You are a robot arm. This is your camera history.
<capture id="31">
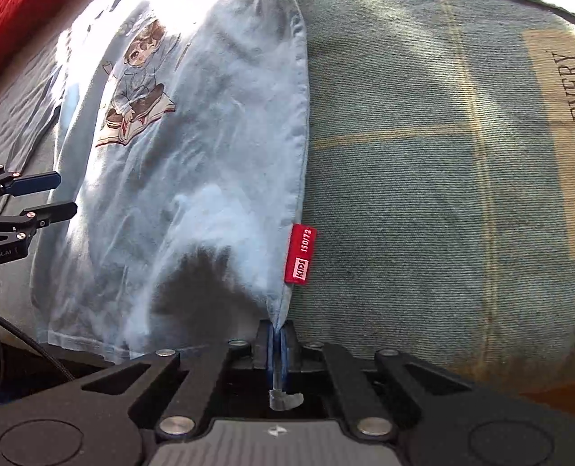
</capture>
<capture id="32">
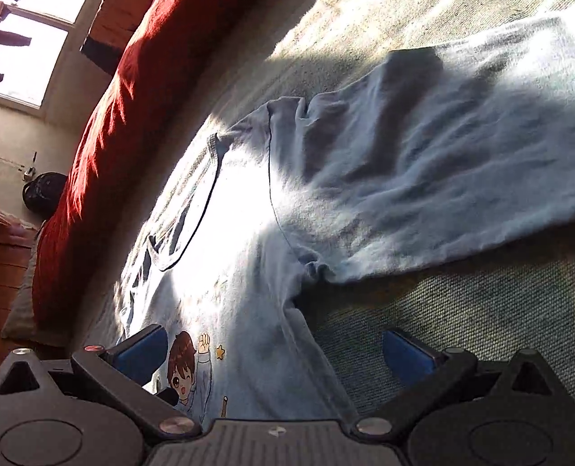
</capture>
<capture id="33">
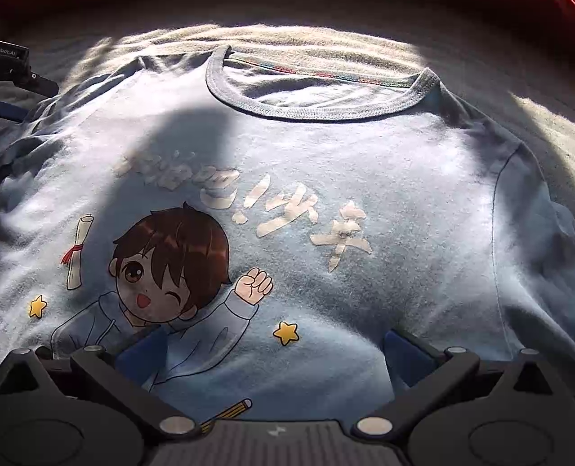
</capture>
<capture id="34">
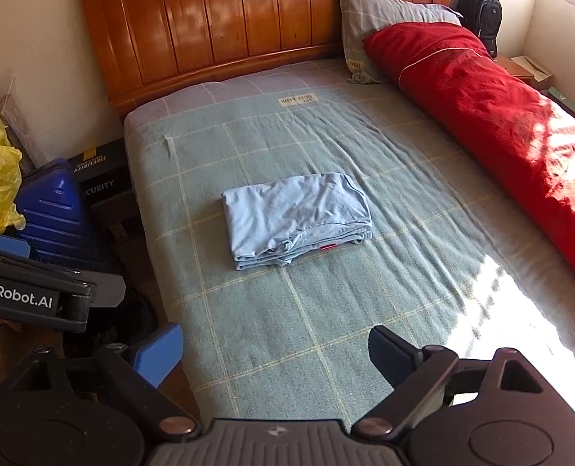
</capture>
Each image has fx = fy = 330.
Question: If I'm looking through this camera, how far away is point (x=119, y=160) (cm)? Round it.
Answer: approximately 110 centimetres

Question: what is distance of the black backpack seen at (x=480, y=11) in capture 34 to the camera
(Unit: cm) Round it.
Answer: approximately 123 centimetres

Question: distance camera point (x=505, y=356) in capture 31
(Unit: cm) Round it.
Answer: approximately 15 centimetres

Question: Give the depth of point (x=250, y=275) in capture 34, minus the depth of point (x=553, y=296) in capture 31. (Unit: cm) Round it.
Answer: 44 centimetres

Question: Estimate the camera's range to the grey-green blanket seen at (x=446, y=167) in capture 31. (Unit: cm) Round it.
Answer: approximately 18 centimetres

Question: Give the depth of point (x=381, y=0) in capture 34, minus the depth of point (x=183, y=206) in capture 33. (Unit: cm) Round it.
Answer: 84 centimetres

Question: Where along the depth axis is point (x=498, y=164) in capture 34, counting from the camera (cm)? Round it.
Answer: approximately 72 centimetres

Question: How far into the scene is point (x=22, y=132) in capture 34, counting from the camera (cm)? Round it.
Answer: approximately 83 centimetres

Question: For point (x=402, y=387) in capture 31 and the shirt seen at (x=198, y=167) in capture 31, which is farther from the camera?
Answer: the shirt seen at (x=198, y=167) in capture 31

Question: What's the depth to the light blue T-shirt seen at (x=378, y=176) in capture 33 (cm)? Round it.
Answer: approximately 18 centimetres

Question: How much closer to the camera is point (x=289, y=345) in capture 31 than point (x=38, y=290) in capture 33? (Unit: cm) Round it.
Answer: 4 centimetres

